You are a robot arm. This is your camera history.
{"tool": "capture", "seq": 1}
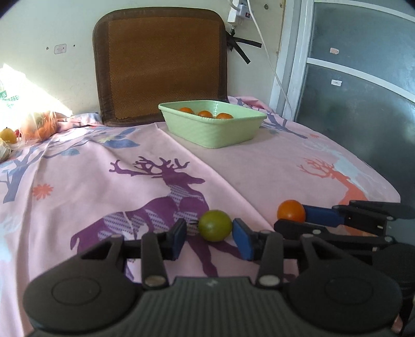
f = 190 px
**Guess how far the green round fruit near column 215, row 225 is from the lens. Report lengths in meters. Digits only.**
0.14

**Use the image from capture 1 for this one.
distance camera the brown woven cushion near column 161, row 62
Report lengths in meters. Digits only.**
0.43

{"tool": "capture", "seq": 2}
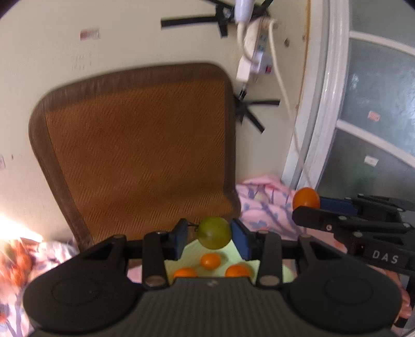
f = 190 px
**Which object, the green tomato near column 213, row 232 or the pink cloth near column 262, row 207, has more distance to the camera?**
pink cloth

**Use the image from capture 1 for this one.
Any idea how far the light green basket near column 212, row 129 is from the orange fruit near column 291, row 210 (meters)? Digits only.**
0.17

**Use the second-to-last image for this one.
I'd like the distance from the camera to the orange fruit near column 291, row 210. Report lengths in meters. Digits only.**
0.17

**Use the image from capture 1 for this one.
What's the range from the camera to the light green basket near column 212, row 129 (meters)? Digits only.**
0.28

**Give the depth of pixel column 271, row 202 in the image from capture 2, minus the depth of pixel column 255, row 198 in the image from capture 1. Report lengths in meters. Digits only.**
0.30

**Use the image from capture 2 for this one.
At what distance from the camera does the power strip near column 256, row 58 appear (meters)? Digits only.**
0.29

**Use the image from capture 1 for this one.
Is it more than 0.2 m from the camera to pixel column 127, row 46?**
Yes.

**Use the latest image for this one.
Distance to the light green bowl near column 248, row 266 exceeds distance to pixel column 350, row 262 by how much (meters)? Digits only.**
0.24

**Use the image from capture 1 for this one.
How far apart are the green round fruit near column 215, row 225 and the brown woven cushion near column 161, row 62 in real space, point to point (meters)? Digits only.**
0.47

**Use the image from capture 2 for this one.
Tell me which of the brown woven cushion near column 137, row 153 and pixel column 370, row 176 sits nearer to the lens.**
brown woven cushion near column 137, row 153

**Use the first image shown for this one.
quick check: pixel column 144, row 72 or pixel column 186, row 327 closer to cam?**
pixel column 186, row 327

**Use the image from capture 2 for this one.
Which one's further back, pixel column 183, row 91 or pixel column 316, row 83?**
pixel column 316, row 83

